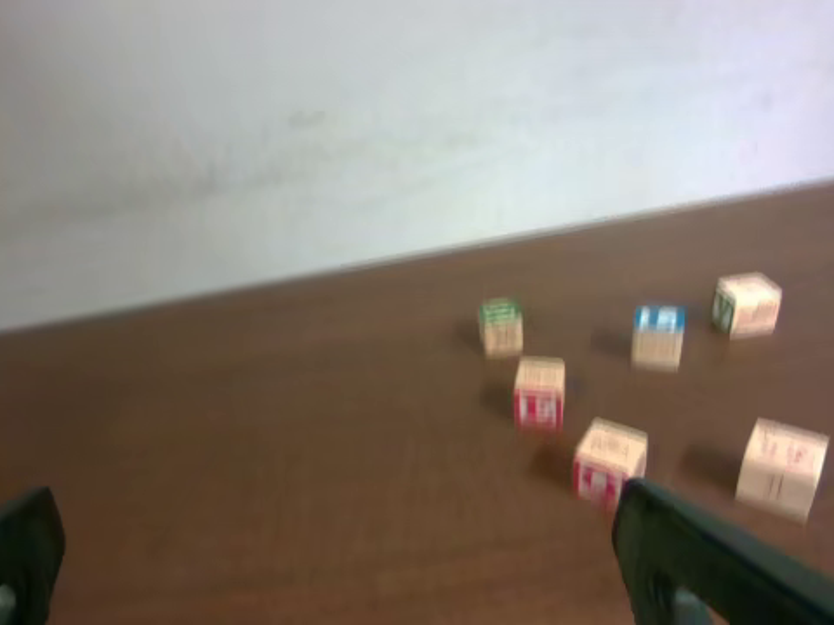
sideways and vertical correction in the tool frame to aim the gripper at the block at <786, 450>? 0.228m right, then 0.117m down
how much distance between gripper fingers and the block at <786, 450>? about 0.300m
